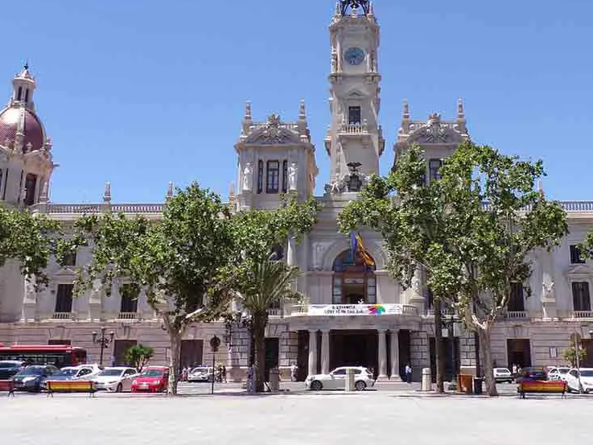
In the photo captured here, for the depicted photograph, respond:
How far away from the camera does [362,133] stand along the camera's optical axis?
192 feet

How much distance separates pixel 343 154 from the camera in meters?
59.3

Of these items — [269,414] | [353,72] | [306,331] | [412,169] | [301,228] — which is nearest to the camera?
[269,414]

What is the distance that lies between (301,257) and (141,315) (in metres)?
14.1

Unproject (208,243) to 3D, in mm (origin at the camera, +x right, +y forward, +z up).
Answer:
(-4581, 35286, -1093)

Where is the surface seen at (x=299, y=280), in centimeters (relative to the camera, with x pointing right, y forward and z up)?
(30, 5276, -461)

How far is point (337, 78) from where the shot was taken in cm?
6021

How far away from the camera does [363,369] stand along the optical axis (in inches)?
1634

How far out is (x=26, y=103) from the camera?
65154 mm

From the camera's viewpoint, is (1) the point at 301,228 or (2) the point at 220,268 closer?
(2) the point at 220,268

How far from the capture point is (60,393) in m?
35.2

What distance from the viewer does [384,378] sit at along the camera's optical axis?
48049 millimetres

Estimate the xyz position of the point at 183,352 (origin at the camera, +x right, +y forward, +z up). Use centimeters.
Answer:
(-919, 5551, -1072)

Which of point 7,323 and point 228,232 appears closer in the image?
point 228,232

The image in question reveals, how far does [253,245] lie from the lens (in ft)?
115

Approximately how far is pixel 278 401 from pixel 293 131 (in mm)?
32866

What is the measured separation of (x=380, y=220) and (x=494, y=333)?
2043 cm

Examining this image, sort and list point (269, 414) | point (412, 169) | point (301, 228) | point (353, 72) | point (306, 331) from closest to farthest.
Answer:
point (269, 414)
point (412, 169)
point (301, 228)
point (306, 331)
point (353, 72)

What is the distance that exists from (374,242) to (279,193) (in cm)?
914

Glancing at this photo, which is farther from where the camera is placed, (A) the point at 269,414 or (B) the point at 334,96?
(B) the point at 334,96

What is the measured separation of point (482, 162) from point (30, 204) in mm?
43293

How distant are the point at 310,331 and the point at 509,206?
21.1 metres

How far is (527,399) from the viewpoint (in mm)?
28866
